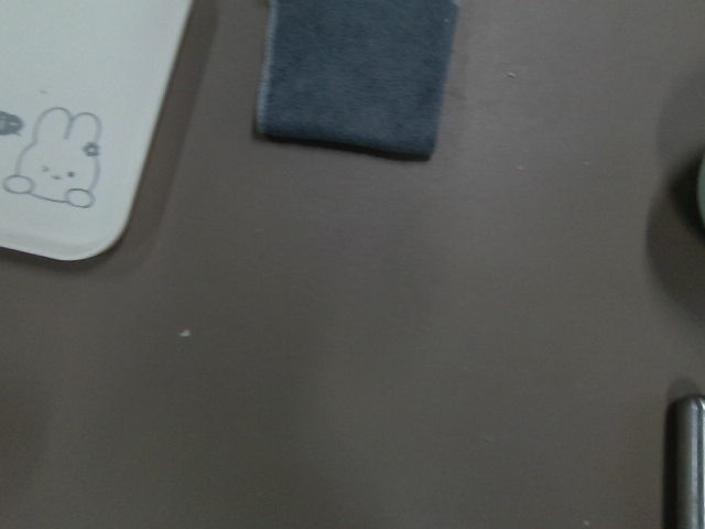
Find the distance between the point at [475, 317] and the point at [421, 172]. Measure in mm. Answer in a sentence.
distance from the point at [475, 317] to the point at [421, 172] is roughly 104 mm

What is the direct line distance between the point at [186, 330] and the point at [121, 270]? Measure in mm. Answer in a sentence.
Taking depth into account, the point at [186, 330] and the point at [121, 270] are 58 mm apart.

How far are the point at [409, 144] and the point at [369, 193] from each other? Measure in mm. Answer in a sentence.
The actual distance between the point at [409, 144] and the point at [369, 193] is close to 41 mm.

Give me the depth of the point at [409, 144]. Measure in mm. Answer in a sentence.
From the lens, the point at [409, 144] is about 336 mm away.

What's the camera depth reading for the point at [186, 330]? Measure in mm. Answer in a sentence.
By my estimate, the point at [186, 330] is 329 mm from the camera.

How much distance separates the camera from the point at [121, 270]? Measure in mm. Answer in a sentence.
By my estimate, the point at [121, 270] is 332 mm from the camera.

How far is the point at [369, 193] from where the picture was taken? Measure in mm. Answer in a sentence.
Seen from the camera, the point at [369, 193] lies at a depth of 343 mm.

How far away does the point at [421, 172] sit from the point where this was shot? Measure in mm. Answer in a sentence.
Looking through the camera, the point at [421, 172] is about 346 mm away.

